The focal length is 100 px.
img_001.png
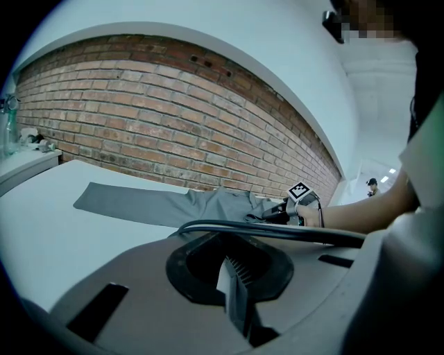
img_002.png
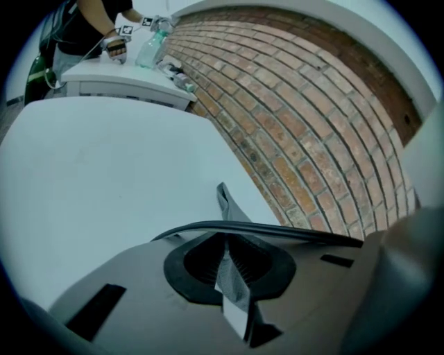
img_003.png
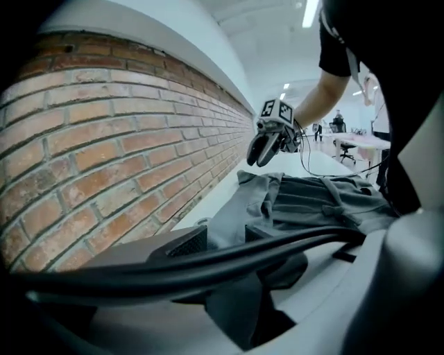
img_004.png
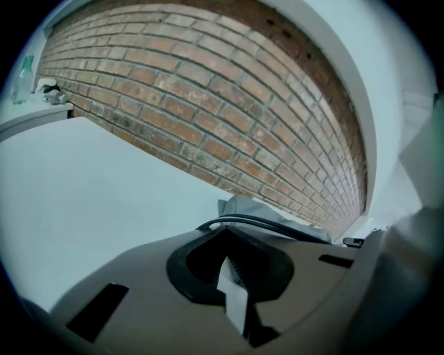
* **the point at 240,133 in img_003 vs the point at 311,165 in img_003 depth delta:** 80.3 cm
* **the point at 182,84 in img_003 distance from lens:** 39.5 cm
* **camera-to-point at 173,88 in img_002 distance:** 36.8 cm
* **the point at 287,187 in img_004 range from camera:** 47.0 cm
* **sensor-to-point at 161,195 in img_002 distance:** 13.4 cm
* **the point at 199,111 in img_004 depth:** 29.4 cm
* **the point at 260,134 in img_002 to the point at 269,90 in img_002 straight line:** 16.8 cm
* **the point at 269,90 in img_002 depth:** 29.4 cm
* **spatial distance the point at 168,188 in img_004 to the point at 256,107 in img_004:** 35.4 cm
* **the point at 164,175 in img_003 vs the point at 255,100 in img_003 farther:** the point at 255,100 in img_003
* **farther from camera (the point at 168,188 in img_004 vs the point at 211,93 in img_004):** the point at 211,93 in img_004
